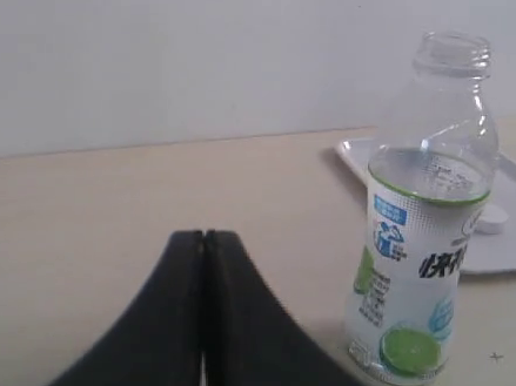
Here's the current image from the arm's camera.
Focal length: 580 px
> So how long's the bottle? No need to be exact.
22cm.
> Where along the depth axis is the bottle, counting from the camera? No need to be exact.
33cm.
